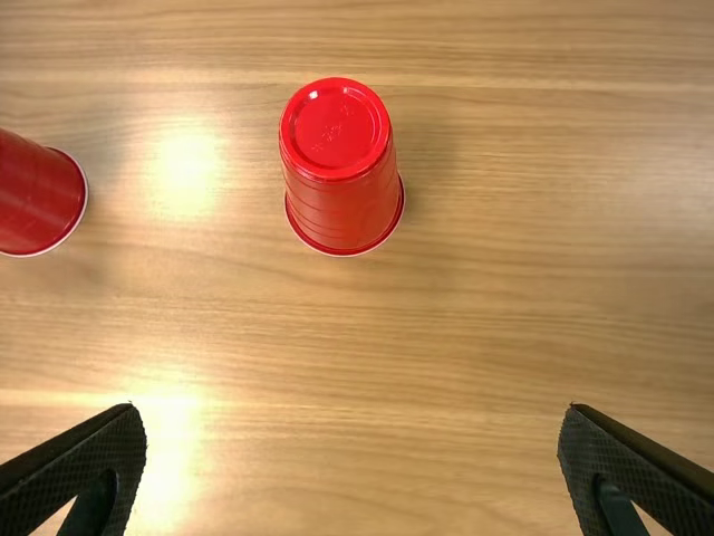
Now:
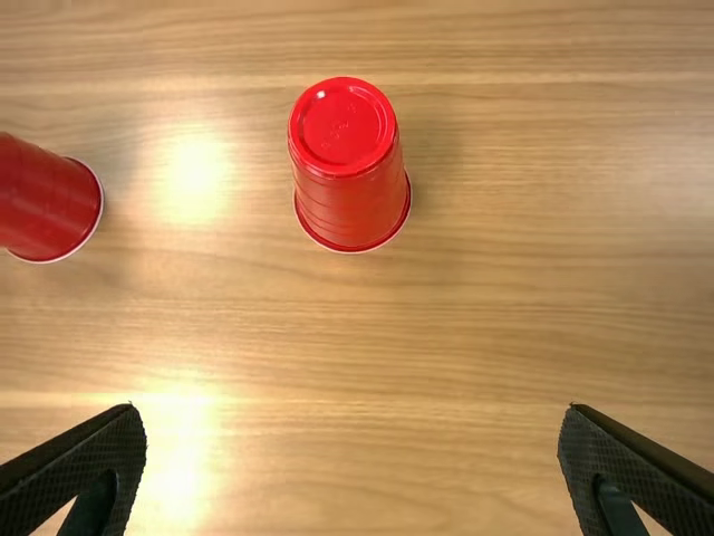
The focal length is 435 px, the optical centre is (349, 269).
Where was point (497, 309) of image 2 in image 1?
[487, 317]
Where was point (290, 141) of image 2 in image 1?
[281, 142]
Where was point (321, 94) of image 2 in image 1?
[314, 95]
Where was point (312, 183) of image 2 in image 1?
[303, 186]
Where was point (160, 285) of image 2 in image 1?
[144, 283]
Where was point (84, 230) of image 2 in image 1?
[67, 224]
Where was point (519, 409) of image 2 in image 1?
[506, 419]
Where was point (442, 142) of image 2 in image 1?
[437, 145]
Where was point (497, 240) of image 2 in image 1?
[489, 247]
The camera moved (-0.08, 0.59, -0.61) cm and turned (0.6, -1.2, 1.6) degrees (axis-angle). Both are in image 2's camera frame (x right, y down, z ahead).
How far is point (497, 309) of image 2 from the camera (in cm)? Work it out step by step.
Same point in image 1: (487, 317)
Lens distortion: small
With the camera's turn undone = (487, 317) rotated by (-0.6, 1.2, -1.6) degrees = (499, 318)
Parallax in y = 318 - 309 = 9 px, too small to triangulate
Depth by eye ≈ 32.8 cm
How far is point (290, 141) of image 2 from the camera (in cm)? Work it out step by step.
Same point in image 1: (281, 142)
Lens distortion: small
With the camera's turn undone = (281, 142) rotated by (-0.6, 1.2, -1.6) degrees = (287, 149)
Parallax in y = 149 - 141 = 8 px, too small to triangulate
Depth by eye ≈ 24.8 cm
